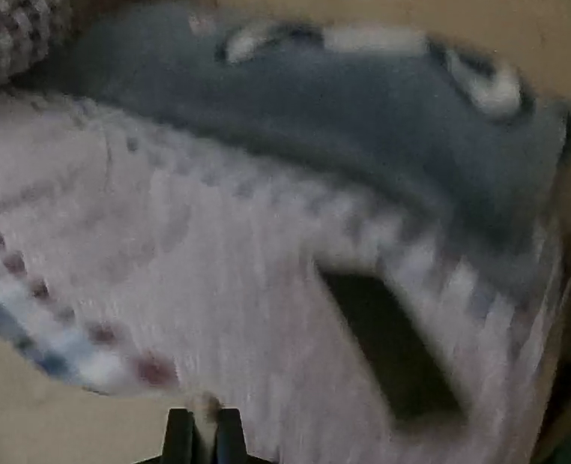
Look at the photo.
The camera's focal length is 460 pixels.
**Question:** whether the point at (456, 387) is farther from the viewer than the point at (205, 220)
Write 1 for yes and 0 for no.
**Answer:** 0

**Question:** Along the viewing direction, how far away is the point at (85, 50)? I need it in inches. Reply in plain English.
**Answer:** About 33.1 inches from the camera.

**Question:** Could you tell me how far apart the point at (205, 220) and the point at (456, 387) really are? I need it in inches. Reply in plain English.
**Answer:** Estimated: 10.4 inches.

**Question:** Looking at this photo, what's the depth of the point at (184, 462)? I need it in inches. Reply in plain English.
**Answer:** Maybe 3.4 inches.

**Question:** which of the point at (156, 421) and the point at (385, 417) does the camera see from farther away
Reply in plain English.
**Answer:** The point at (385, 417), it's more distant.

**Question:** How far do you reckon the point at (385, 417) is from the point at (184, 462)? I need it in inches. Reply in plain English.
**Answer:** Around 7.8 inches, point to point.

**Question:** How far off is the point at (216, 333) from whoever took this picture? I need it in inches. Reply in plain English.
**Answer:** Somewhere near 11.2 inches.

